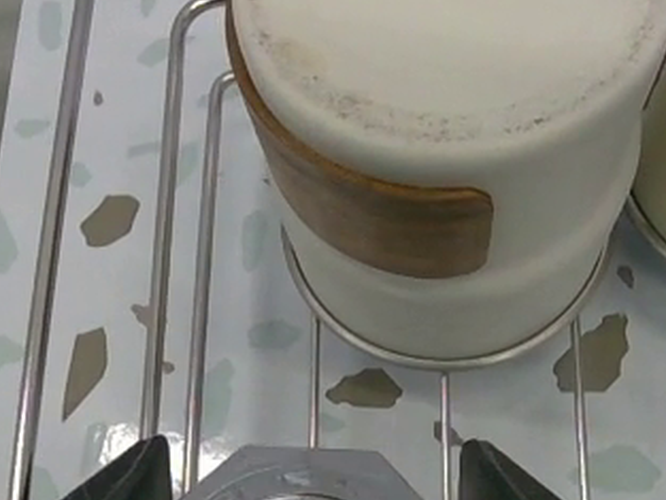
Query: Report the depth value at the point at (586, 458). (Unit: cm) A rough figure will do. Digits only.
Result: 20
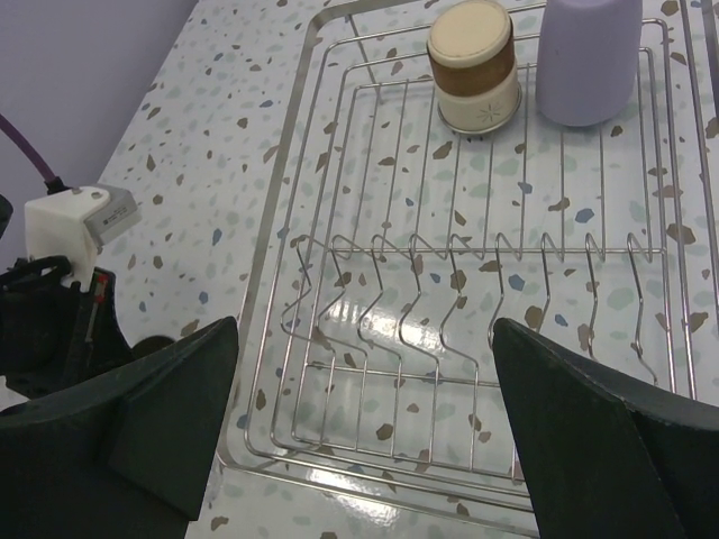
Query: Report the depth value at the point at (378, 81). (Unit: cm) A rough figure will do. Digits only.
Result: 51
